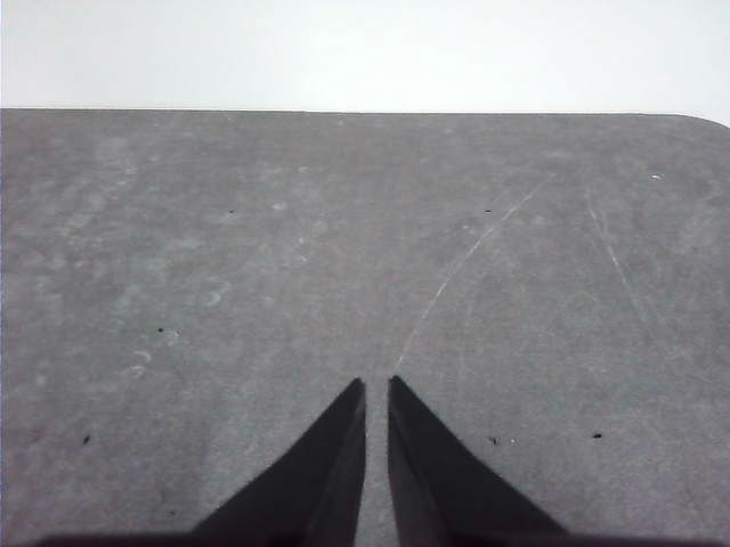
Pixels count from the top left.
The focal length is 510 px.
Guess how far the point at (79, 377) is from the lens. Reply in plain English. The estimated depth of the point at (79, 377) from the camera is 11.1 inches.
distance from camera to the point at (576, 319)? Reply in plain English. Relative to the camera, the point at (576, 319) sits at a depth of 13.5 inches.
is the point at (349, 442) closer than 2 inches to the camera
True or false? false
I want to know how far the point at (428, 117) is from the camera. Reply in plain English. The depth of the point at (428, 117) is 27.4 inches.
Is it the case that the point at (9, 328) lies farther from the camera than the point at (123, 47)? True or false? false
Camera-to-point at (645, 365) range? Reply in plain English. Relative to the camera, the point at (645, 365) sits at a depth of 12.1 inches.
